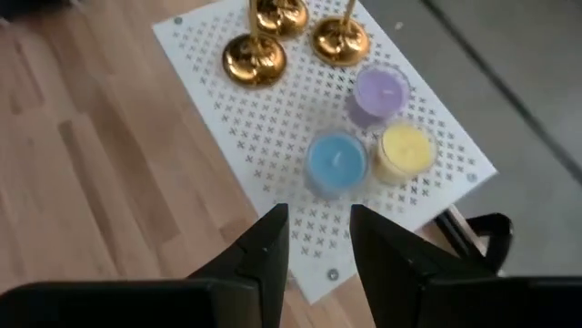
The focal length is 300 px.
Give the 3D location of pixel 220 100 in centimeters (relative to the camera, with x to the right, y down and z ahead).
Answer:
(-7.3, -6.4, 28.8)

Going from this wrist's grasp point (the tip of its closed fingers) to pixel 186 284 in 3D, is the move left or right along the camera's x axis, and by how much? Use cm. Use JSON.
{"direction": "left", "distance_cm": 2.3}

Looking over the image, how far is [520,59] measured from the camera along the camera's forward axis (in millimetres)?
1710

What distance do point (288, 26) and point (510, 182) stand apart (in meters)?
1.560

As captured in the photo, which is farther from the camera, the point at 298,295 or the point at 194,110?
the point at 194,110

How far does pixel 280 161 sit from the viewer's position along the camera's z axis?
275 millimetres

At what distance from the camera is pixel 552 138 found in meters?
1.550

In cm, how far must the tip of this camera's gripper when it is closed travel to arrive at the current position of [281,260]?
3.2

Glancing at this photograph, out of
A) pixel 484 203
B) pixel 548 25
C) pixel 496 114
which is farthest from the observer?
pixel 548 25

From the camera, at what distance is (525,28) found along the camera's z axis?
1.793 m

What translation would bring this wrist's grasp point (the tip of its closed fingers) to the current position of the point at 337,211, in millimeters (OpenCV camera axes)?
(28, 23, 157)

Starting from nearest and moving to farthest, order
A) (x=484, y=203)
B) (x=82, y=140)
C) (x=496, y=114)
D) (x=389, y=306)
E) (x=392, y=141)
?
(x=389, y=306), (x=392, y=141), (x=82, y=140), (x=484, y=203), (x=496, y=114)

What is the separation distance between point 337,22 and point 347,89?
0.078m

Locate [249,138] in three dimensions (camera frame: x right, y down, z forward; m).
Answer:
(-0.043, -0.026, 0.279)

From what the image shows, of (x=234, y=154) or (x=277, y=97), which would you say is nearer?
(x=234, y=154)

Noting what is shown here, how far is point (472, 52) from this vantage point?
1.688 m

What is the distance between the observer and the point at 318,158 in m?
0.248

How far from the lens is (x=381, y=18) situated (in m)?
1.690

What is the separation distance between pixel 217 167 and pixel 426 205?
283mm

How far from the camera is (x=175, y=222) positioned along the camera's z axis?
1.300ft

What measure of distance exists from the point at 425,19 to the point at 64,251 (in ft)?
6.500

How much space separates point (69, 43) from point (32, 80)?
81mm

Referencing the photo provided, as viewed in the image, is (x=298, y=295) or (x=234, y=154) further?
(x=298, y=295)

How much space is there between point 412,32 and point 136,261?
1811 mm

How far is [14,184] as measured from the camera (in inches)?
15.27

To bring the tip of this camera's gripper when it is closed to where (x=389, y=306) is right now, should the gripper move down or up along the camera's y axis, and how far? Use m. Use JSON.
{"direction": "down", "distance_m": 0.017}

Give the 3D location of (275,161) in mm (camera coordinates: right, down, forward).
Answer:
(-18, -4, 275)
